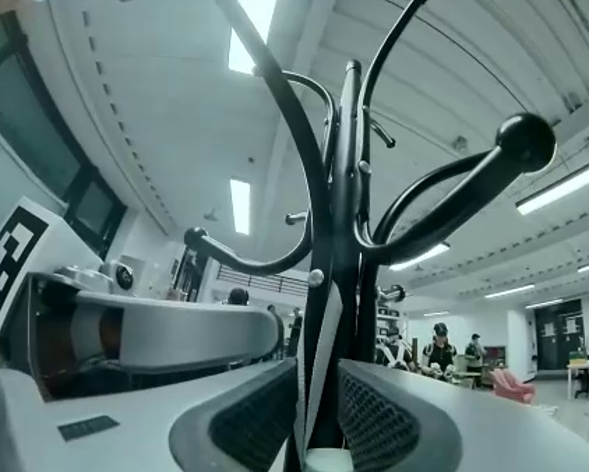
Where in the image can you see a stand?
(348,205)
